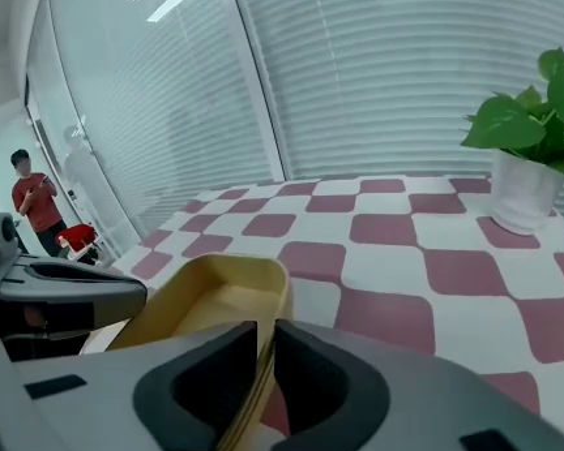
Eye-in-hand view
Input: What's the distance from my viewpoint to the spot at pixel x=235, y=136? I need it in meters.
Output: Looking through the camera, the spot at pixel x=235, y=136 is about 0.490 meters away.
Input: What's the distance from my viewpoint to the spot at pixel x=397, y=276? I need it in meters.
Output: Looking through the camera, the spot at pixel x=397, y=276 is about 0.180 meters away.
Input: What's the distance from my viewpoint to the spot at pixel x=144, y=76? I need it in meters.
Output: Looking through the camera, the spot at pixel x=144, y=76 is about 0.459 meters away.
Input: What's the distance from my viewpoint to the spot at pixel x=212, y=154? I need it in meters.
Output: Looking through the camera, the spot at pixel x=212, y=154 is about 0.553 meters away.
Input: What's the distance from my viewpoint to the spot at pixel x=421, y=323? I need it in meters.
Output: Looking through the camera, the spot at pixel x=421, y=323 is about 0.135 meters away.
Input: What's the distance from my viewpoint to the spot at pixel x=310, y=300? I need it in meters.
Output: Looking through the camera, the spot at pixel x=310, y=300 is about 0.184 meters away.
